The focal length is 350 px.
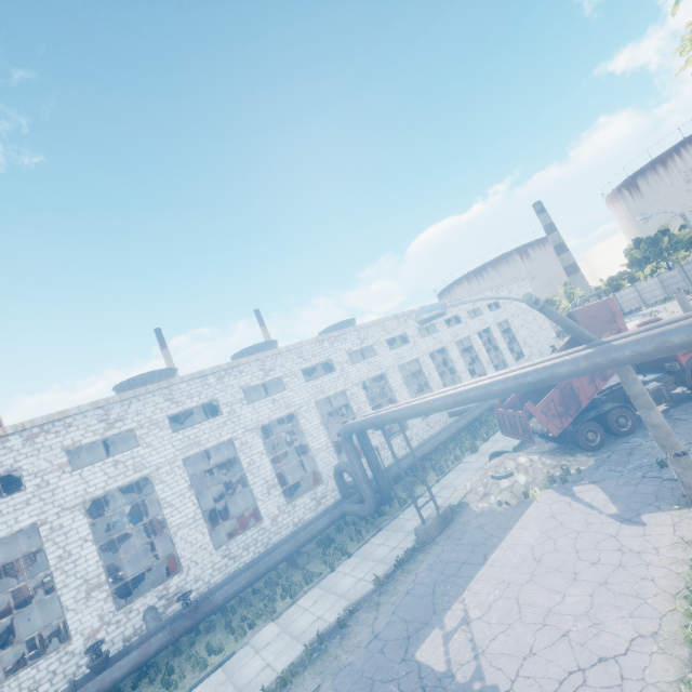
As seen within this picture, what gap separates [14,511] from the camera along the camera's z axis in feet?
48.8

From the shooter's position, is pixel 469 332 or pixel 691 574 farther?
pixel 469 332

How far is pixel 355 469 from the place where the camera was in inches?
647

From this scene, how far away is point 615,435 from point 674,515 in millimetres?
6379

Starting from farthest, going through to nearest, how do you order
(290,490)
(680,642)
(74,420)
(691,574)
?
1. (290,490)
2. (74,420)
3. (691,574)
4. (680,642)

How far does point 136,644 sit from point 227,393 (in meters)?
11.9

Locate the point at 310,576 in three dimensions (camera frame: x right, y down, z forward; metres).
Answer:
(-1.47, 9.66, 14.48)

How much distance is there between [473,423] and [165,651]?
75.4 feet

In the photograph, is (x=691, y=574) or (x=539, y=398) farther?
(x=539, y=398)

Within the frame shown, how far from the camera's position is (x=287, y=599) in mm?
14102

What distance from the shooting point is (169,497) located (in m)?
18.0

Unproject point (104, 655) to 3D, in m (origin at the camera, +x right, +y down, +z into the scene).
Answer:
(-8.79, 11.27, 12.59)

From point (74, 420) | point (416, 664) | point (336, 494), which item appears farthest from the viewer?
point (336, 494)

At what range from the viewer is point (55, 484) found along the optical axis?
52.0ft

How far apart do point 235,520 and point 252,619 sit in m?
9.06

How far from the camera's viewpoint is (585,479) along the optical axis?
43.4 ft

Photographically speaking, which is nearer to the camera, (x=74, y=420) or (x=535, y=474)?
(x=535, y=474)

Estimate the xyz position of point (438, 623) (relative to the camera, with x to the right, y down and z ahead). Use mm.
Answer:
(2528, 7584, 9461)

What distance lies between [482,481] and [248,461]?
13101 mm

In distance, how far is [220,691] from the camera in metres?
10.5

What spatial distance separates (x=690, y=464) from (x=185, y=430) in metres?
21.1

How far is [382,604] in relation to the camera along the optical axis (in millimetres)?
11227

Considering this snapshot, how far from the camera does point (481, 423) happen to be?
2648cm
